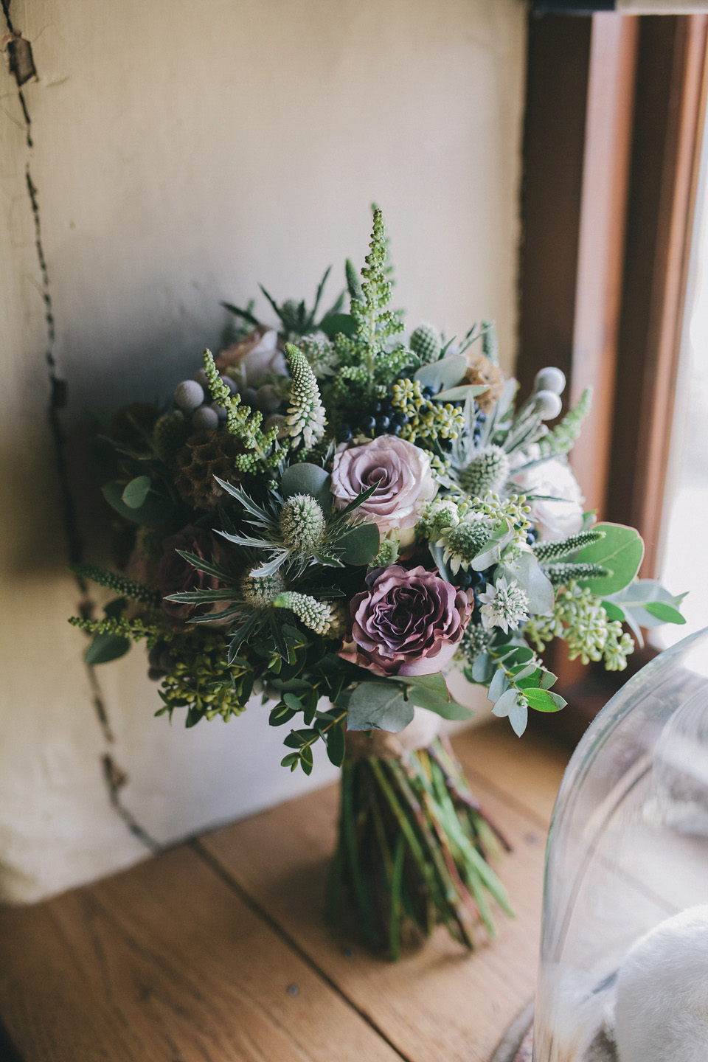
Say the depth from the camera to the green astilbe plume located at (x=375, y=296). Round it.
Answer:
57 centimeters
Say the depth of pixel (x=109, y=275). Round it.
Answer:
67 centimeters
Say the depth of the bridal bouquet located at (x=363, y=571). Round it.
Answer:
57 centimeters
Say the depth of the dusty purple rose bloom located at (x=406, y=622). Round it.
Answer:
53 centimeters
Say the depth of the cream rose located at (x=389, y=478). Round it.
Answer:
55 centimeters
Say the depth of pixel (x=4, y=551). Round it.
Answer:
67 centimeters
